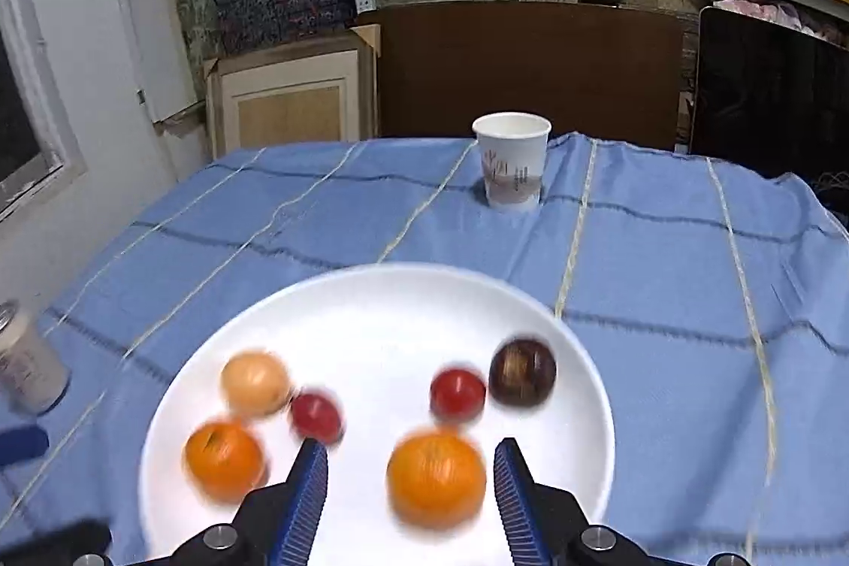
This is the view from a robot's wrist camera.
A snug case is made for the red tomato at (457, 389) and another for the paper cup. Which case should the gripper reach for to store the paper cup, the smaller box or the bigger box?
Answer:
The bigger box
A gripper starting at the camera moves straight at a fixed speed. Which of the red tomato at (457, 389) or the paper cup takes more time to reach?
Answer:
The paper cup
If the camera were focused on the red tomato at (457, 389), would switching to the paper cup mean focusing nearer?
Answer:
No
If a camera's view just spans the paper cup, would the red tomato at (457, 389) at that same distance fit inside it too?
Answer:
Yes
